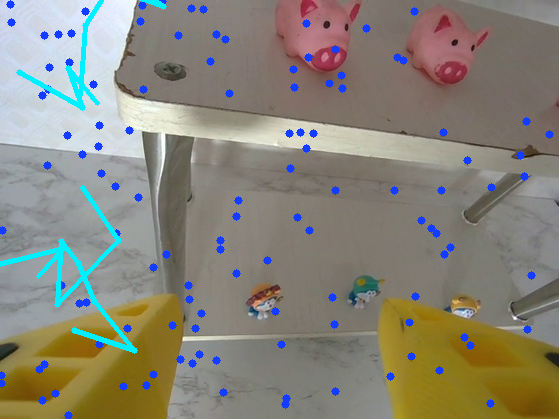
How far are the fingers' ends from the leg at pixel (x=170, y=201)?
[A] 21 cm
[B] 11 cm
[B]
